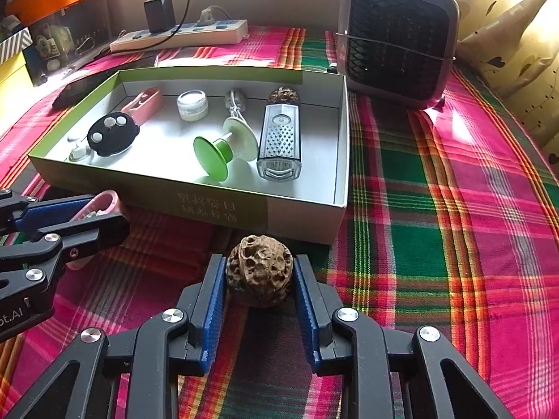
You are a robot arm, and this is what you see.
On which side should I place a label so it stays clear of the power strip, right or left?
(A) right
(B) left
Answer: (A) right
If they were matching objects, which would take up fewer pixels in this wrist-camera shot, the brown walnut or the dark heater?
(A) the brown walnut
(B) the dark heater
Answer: (B) the dark heater
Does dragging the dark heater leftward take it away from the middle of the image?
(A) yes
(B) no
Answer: (B) no
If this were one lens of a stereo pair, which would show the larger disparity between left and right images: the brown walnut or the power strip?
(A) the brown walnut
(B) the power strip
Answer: (A) the brown walnut
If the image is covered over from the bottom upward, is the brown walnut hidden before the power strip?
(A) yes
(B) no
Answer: (A) yes
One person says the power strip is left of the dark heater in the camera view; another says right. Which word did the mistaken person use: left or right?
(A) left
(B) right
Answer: (B) right
